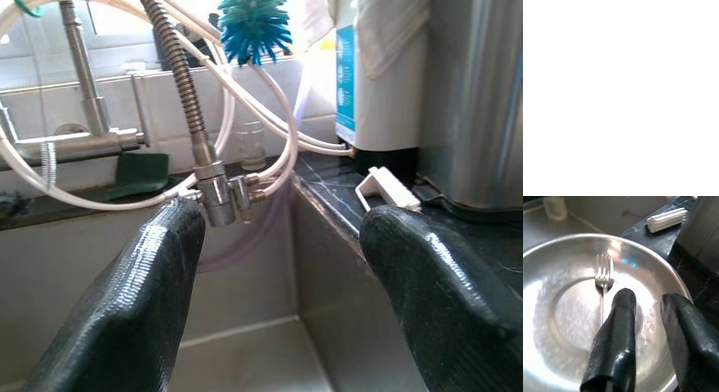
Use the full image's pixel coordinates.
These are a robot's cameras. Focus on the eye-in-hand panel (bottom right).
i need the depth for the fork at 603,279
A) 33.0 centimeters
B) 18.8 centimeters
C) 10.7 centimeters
B)

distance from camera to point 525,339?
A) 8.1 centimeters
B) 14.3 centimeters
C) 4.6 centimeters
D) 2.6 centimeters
B)

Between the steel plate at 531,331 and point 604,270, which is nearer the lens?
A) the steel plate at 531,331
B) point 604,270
A)

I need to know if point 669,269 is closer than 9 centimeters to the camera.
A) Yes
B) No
B)

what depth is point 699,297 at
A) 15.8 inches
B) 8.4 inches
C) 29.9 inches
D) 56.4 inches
B)

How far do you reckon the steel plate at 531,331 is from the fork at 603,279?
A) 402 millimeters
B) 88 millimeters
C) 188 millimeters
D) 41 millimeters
B)

